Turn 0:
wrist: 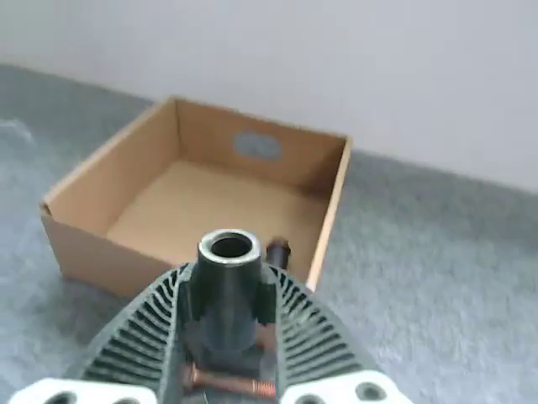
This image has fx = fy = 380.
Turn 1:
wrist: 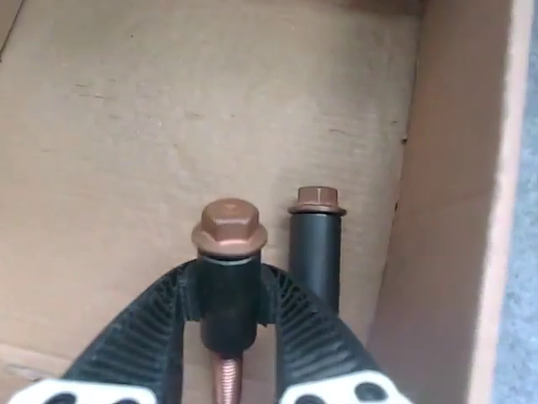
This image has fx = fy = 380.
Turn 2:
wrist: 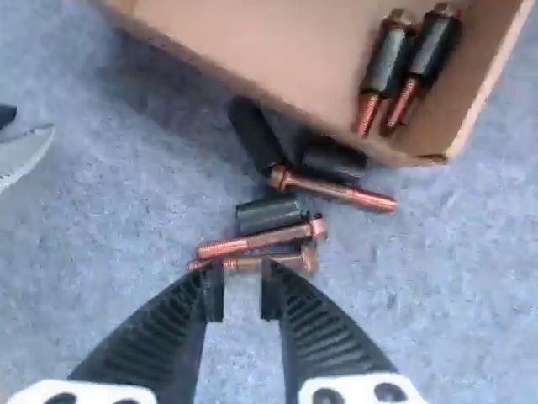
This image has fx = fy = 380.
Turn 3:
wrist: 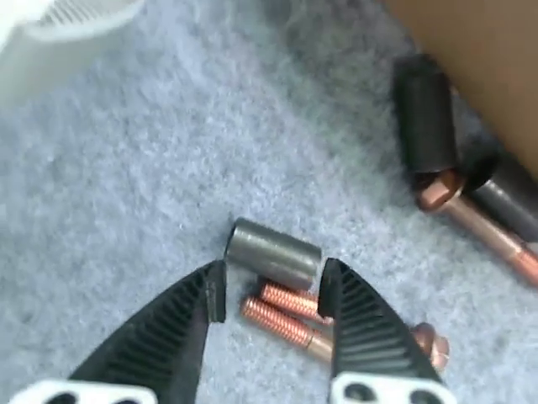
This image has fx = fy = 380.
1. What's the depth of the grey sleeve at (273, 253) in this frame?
14.7 cm
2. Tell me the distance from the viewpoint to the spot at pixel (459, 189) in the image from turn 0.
42.9 cm
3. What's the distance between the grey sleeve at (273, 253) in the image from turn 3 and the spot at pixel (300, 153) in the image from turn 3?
4.3 cm
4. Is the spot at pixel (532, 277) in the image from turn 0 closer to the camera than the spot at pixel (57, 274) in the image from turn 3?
no
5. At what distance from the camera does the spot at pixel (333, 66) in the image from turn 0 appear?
41.7 cm
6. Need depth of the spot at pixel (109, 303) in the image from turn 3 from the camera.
15.7 cm
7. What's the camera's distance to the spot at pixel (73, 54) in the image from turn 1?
17.7 cm
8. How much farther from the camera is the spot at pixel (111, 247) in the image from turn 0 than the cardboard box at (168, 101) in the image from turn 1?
7.6 cm
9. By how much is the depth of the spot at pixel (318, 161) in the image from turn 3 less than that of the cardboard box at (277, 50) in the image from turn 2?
7.0 cm
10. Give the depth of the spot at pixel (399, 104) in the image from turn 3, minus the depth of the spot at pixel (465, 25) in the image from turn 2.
-5.8 cm
